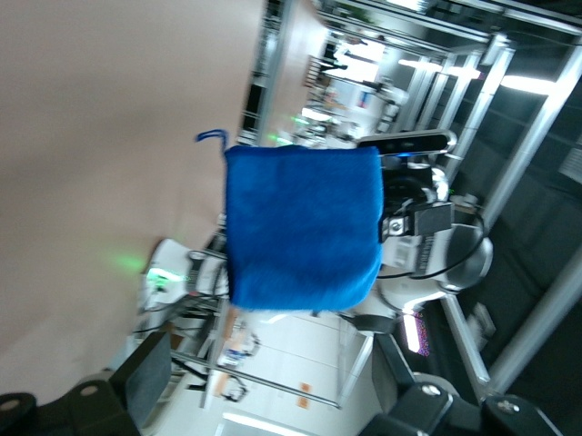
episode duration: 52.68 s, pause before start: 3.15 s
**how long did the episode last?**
52.68 s

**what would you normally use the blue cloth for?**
it's normally used for wiping or drying things.

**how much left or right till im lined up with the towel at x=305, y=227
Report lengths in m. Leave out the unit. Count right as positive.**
0.017

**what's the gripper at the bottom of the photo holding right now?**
it doesn't look like it's holding anything, its fingers are open and empty.

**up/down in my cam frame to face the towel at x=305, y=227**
up

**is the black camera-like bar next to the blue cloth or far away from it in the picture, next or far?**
next

